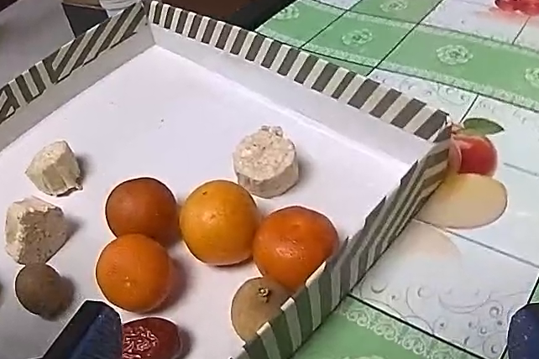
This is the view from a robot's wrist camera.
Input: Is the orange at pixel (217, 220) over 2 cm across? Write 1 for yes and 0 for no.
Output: 1
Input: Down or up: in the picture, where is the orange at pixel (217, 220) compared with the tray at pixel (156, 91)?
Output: down
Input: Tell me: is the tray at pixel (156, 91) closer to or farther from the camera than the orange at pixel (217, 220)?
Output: farther
